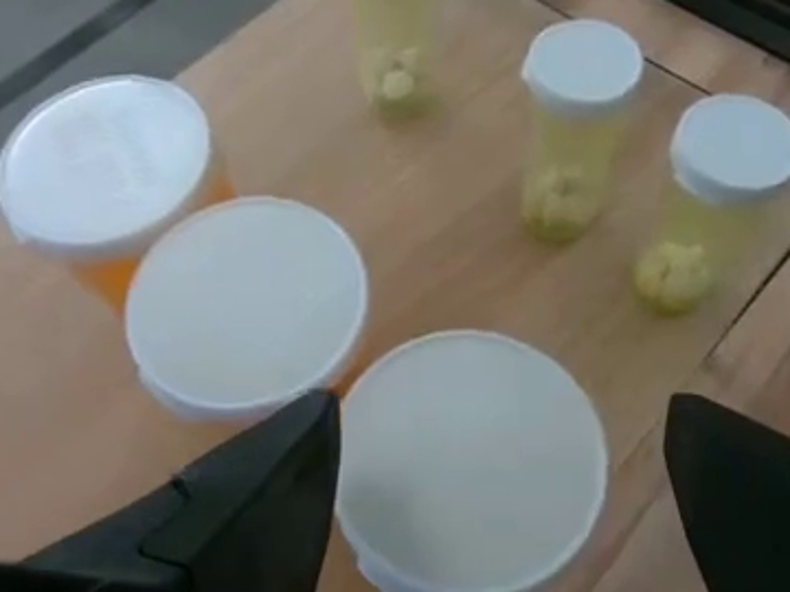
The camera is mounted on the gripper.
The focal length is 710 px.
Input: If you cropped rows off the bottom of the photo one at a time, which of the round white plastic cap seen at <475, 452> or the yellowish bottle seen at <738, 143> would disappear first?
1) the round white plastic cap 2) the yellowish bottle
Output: 1) the round white plastic cap
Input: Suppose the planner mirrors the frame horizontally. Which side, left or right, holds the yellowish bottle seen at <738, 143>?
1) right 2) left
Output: 2) left
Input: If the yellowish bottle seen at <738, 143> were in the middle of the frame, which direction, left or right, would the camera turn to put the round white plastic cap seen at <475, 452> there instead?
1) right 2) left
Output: 2) left
